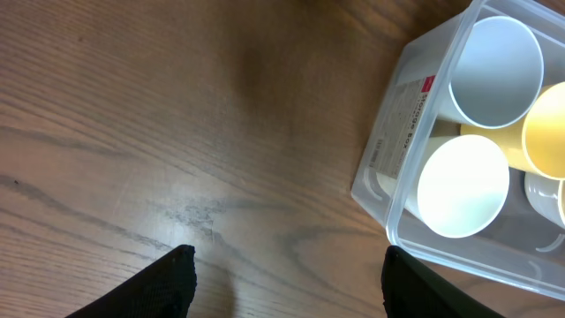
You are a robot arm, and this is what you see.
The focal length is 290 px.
[request] Where does the container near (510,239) sit, left or right, with respect to the gripper?
[reply] right
[request] Advance the TCP 10 inches along its approach direction: would it remain short of the container?
[reply] no
